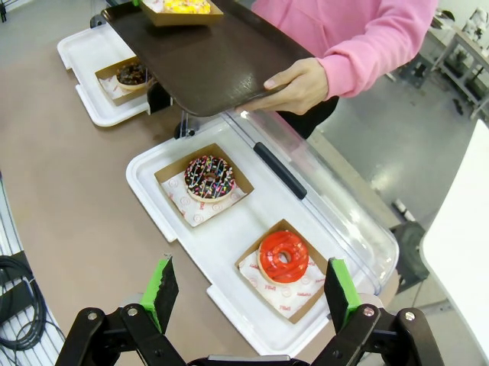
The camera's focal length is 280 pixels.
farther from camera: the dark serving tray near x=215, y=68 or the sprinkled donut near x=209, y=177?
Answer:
sprinkled donut
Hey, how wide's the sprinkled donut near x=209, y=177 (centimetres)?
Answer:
8.9
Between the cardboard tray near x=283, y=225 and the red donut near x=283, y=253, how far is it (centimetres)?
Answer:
5.2
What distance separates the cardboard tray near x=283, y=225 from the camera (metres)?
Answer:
0.495
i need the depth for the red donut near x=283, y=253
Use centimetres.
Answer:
47.3
